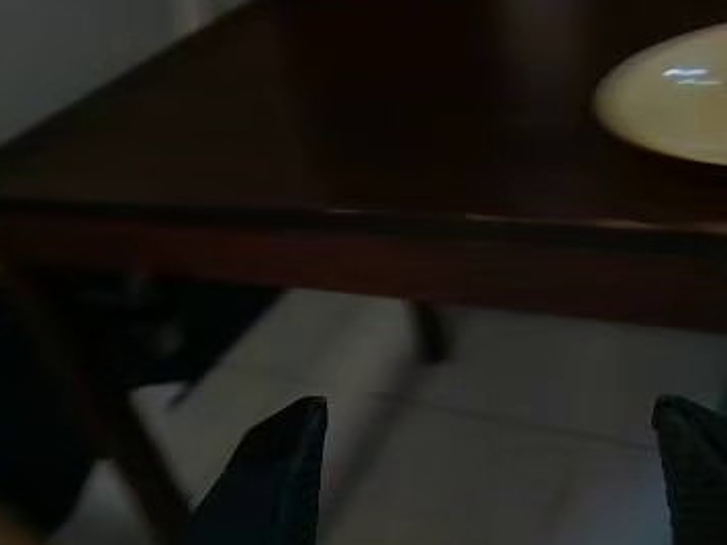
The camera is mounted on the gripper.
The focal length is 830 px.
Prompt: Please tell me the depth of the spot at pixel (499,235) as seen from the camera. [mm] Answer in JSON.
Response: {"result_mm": 432}

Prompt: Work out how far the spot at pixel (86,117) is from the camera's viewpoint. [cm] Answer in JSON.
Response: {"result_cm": 80.5}

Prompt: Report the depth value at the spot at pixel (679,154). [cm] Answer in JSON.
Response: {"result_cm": 39.4}

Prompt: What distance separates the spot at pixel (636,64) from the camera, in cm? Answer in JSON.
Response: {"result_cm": 51.1}

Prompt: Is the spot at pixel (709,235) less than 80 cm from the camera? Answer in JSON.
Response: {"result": true}

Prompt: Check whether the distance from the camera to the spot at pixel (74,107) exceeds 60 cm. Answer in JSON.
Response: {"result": true}

